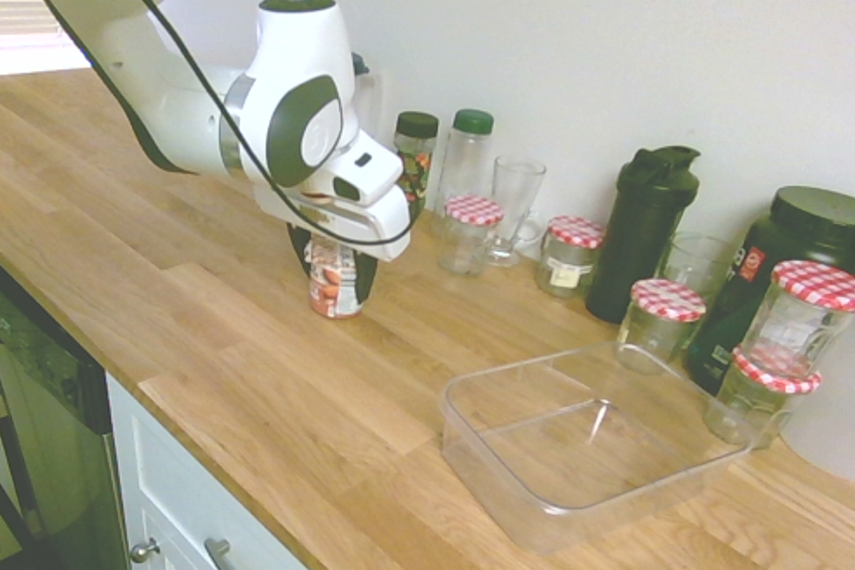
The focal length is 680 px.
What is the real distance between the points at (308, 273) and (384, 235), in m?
0.183
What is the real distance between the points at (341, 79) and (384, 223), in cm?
14.2
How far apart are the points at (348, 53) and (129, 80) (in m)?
0.200
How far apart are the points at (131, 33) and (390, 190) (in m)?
0.283
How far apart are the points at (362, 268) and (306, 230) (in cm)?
9.2
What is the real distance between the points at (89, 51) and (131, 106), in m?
0.069
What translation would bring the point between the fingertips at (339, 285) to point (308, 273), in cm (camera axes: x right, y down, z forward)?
-3.9, -1.6, 0.6
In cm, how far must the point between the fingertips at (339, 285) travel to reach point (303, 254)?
6.0
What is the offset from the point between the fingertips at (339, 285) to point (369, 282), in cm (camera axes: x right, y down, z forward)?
3.4, 0.3, -5.3
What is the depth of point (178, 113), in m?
0.584
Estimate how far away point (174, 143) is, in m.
0.599
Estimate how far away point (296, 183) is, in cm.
60.2
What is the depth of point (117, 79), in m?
0.541
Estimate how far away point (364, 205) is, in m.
0.686
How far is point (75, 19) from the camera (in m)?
0.464
